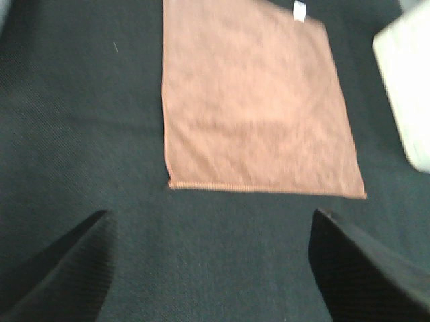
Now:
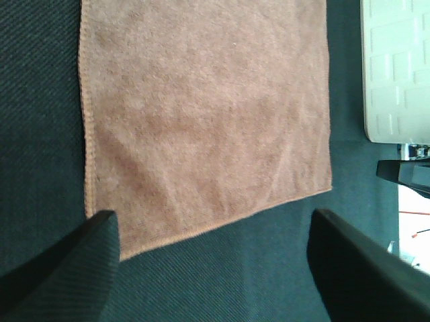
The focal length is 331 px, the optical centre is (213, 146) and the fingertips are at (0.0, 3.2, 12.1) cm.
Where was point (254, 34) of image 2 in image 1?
[268, 85]
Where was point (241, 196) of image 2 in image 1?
[265, 175]
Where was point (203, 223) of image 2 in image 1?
[235, 182]
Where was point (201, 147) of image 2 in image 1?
[231, 141]
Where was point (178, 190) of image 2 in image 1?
[216, 160]
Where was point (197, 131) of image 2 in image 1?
[228, 132]
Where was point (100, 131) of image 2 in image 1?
[171, 122]
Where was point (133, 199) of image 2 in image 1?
[189, 157]
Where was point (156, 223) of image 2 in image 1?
[203, 173]
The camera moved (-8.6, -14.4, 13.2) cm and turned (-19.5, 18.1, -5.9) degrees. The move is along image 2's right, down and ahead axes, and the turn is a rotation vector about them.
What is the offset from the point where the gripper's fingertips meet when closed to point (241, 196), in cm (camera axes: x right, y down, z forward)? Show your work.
Same point in image 1: (265, 175)
Lens distortion: small
Without the rotation = (265, 175) rotated by (19.5, -18.1, 5.9) degrees = (161, 59)
Disparity in y = 59 - 196 = -137 px
Pixels from centre = 59 - 146 = -87 px
Depth = (focal length × move down - pixels from centre × move ahead) / disparity = (331 × (-14.4) - (-87) × 13.2) / (-137) = (-4766.4 - (-1148.4)) / (-137) = -3618 / (-137) = 26.4 cm
Right of the camera = (x - centre x) × depth / focal length = (241 - 213) × 26.4 / 331 = 2.2 cm
Down from the camera = (y - centre y) × depth / focal length = (196 - 146) × 26.4 / 331 = 4.0 cm
Offset = (right, down, depth) - fingertips = (2.2, 4.0, 26.4) - (0.0, 3.2, 12.1) = (2.2, 0.8, 14.3) cm
Is that point where the fingertips would close? no
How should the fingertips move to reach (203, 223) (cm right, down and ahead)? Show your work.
Same point in image 1: (235, 182)
Lens distortion: small
Without the rotation = (235, 182) rotated by (19.5, -18.1, 5.9) degrees = (129, 63)
Disparity in y = 63 - 223 = -160 px
Pixels from centre = 63 - 146 = -83 px
Depth = (focal length × move down - pixels from centre × move ahead) / disparity = (331 × (-14.4) - (-83) × 13.2) / (-160) = (-4766.4 - (-1095.6)) / (-160) = -3670.8 / (-160) = 22.9 cm
Right of the camera = (x - centre x) × depth / focal length = (203 - 213) × 22.9 / 331 = -0.7 cm
Down from the camera = (y - centre y) × depth / focal length = (223 - 146) × 22.9 / 331 = 5.3 cm
Offset = (right, down, depth) - fingertips = (-0.7, 5.3, 22.9) - (0.0, 3.2, 12.1) = (-0.7, 2.1, 10.8) cm
Is that point where the fingertips would close? no
